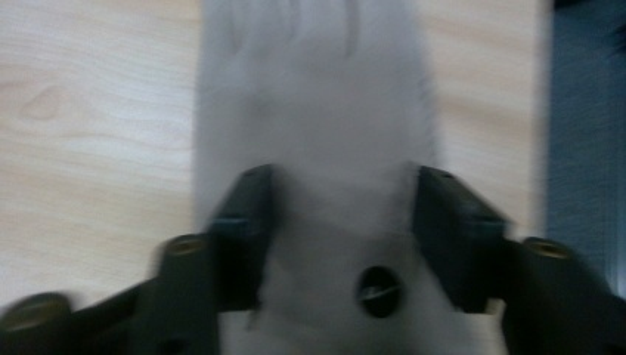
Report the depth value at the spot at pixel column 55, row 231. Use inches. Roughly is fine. Approx. 4 in
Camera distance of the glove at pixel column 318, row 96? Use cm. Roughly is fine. Approx. 12 cm
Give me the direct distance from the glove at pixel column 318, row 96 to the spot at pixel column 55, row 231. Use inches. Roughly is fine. Approx. 4 in
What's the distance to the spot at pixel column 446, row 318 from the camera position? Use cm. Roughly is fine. Approx. 9 cm
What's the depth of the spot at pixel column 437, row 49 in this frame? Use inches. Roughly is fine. Approx. 5 in
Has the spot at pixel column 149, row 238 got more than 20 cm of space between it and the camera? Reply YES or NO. NO
